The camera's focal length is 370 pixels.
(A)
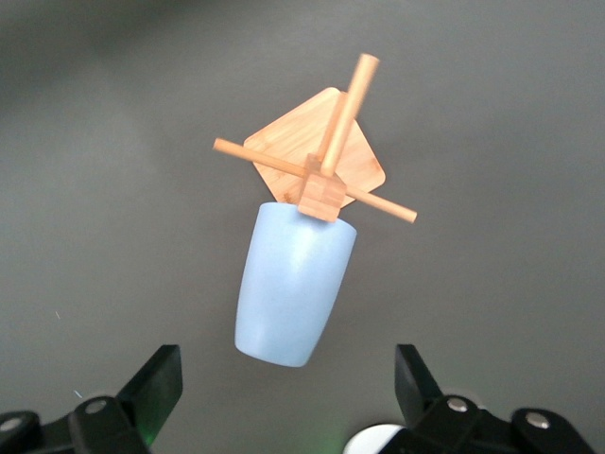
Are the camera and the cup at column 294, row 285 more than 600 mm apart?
No
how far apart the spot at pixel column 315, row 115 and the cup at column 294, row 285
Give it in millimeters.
The 3D distance between the spot at pixel column 315, row 115 and the cup at column 294, row 285 comes to 353 mm.
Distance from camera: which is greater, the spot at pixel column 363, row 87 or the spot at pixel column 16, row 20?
Between the spot at pixel column 363, row 87 and the spot at pixel column 16, row 20, the greater distance from the camera belongs to the spot at pixel column 16, row 20.
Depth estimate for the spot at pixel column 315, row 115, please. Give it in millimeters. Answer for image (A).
Seen from the camera, the spot at pixel column 315, row 115 lies at a depth of 534 mm.
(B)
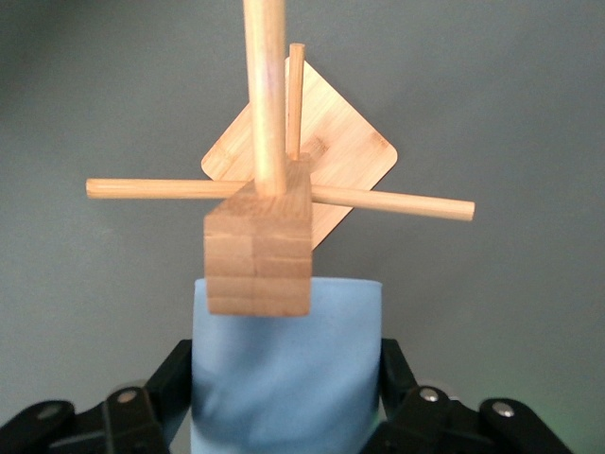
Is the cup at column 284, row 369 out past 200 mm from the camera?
No
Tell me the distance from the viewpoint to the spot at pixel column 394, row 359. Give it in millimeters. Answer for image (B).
The spot at pixel column 394, row 359 sits 133 mm from the camera.
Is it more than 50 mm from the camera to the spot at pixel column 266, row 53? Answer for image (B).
Yes
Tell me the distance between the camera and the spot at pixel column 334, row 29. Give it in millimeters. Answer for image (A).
Measured from the camera, the spot at pixel column 334, row 29 is 514 mm away.
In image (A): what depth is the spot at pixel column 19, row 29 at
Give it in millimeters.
Relative to the camera, the spot at pixel column 19, row 29 sits at a depth of 517 mm.
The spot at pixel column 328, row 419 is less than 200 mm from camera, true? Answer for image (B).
Yes
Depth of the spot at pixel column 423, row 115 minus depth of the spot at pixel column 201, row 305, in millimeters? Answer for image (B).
The range offset of the spot at pixel column 423, row 115 beyond the spot at pixel column 201, row 305 is 279 mm.
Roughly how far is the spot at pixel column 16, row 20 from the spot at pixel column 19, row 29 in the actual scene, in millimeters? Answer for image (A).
A string stretched from the spot at pixel column 16, row 20 to the spot at pixel column 19, row 29 would measure 12 mm.
